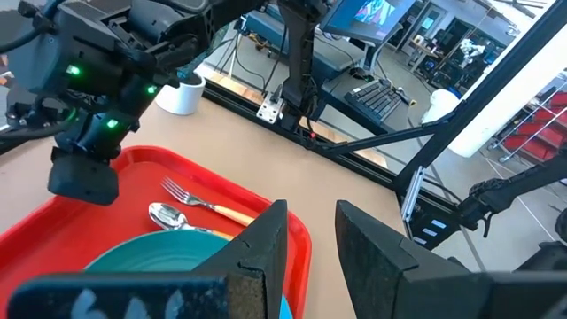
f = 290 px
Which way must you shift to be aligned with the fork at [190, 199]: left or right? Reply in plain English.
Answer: Aligning the TCP with the fork at [190, 199] requires a shift to the left.
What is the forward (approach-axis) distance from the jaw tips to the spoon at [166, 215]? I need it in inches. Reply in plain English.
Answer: The remaining forward travel before the fingers are even with the spoon at [166, 215] is 11.7 inches.
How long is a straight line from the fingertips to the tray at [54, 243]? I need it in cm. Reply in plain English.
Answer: The gap between the jaw tips and the tray at [54, 243] is about 41.0 centimetres.
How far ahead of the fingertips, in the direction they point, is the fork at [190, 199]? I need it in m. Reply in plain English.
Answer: The along-axis distance from the fingertips to the fork at [190, 199] works out to 0.357 metres.
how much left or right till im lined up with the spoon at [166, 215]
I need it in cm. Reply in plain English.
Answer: Lining my fingers up with the spoon at [166, 215] takes a sideways move of 20.0 centimetres left.
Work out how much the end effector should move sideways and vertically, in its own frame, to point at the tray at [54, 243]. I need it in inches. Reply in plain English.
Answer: To center the tray at [54, 243] on the tool axis, the gripper moves 12.2 inches left and 6.5 inches down.
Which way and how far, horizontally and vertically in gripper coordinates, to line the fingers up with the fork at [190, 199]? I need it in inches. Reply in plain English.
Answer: Aligning the claw with the fork at [190, 199] in gripper coordinates takes 7.1 inches left and 7.0 inches down.
